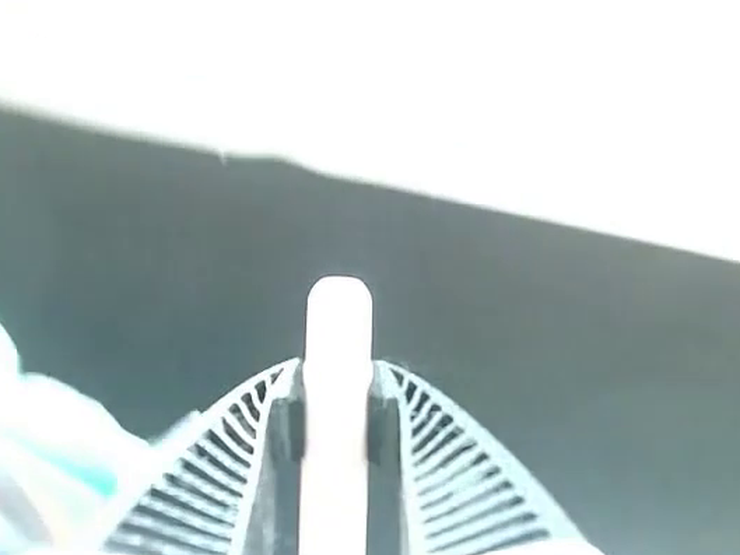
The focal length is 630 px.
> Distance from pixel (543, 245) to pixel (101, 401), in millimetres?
312 mm
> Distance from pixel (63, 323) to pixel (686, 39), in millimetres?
420 mm
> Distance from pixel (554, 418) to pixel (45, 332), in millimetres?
345 mm
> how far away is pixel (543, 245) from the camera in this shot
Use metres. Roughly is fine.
0.44 m
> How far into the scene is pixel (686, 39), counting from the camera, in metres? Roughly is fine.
0.31 m
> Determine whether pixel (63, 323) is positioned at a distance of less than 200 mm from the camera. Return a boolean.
false
